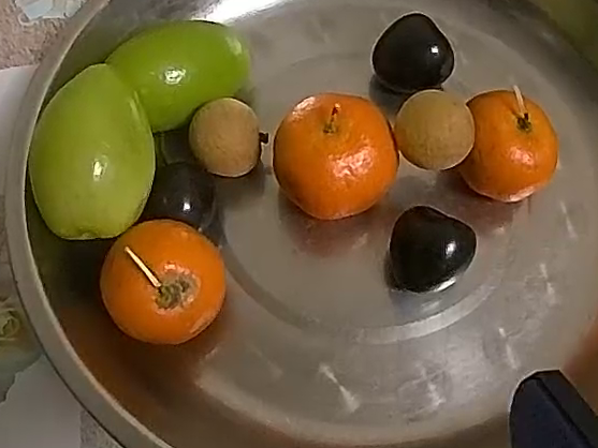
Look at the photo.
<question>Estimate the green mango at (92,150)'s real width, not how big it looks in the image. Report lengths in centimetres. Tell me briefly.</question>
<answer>It measures about 3.9 centimeters.</answer>
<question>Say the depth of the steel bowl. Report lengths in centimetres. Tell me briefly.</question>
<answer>The camera is 19.2 centimeters from the steel bowl.</answer>
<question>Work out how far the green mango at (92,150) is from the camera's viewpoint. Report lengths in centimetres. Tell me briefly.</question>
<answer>The green mango at (92,150) sits about 18.8 centimeters away.</answer>
